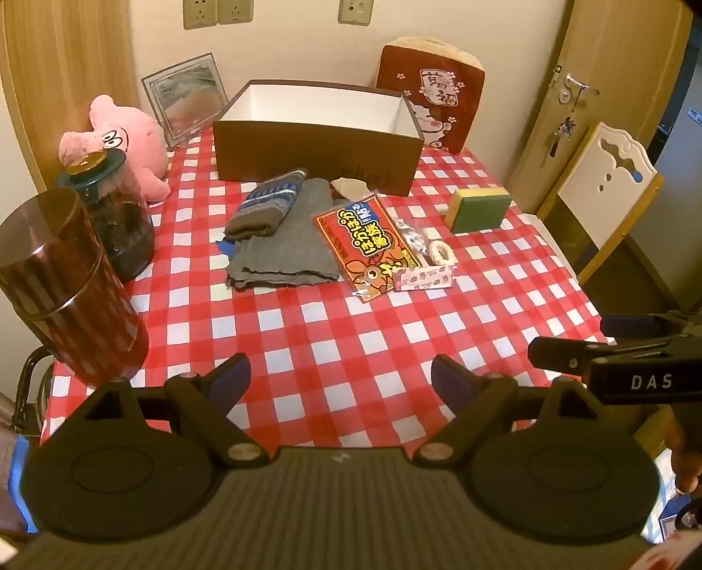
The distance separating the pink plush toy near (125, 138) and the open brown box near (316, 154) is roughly 319 mm.
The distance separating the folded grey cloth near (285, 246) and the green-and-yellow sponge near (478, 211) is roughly 318 mm.
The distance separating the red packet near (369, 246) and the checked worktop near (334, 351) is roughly 156 mm.
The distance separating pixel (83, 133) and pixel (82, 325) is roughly 309 mm.
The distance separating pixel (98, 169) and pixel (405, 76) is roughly 616 mm.
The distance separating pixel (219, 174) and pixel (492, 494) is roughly 594 mm.
